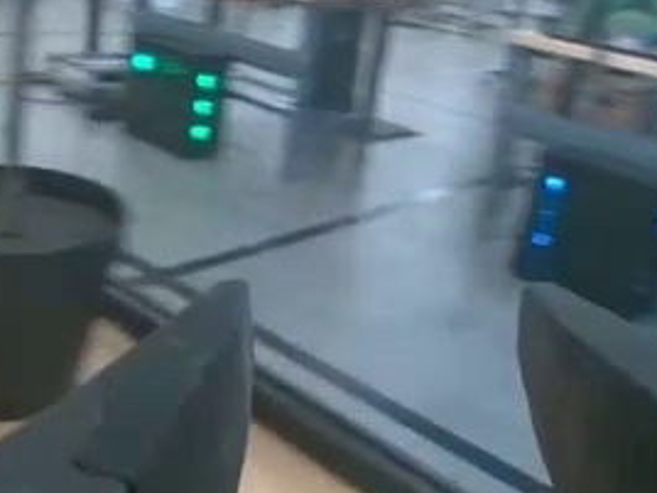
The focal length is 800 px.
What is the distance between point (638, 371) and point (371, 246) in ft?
8.57

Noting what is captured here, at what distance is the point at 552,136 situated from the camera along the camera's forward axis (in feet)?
8.55

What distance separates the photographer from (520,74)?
2.83m

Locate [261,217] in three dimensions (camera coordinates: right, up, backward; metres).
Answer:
(-0.237, 0.105, -2.767)

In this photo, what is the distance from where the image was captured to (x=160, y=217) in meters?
2.61

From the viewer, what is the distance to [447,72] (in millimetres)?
3982

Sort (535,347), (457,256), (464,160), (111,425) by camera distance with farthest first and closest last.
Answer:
(464,160), (457,256), (535,347), (111,425)

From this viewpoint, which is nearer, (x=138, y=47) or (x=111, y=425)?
(x=111, y=425)

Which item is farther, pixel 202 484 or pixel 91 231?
pixel 91 231

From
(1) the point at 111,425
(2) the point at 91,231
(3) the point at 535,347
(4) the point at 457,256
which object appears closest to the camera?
(1) the point at 111,425

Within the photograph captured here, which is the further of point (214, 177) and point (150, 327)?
point (214, 177)

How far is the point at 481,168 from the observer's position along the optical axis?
11.823ft

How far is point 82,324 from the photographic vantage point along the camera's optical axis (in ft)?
1.22

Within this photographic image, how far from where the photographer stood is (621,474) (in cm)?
7.7

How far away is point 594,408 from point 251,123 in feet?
11.80

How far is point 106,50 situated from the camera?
144.42 inches

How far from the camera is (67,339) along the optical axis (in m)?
0.37

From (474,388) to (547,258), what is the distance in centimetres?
80.4

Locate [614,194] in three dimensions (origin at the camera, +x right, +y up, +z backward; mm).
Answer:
(872, 161, -2471)

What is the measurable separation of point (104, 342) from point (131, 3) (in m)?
3.29

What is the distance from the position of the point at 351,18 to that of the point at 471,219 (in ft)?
2.95

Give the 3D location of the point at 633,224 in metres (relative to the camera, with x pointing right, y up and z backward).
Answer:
(0.924, 0.071, -2.456)

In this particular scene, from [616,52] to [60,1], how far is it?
2721 millimetres
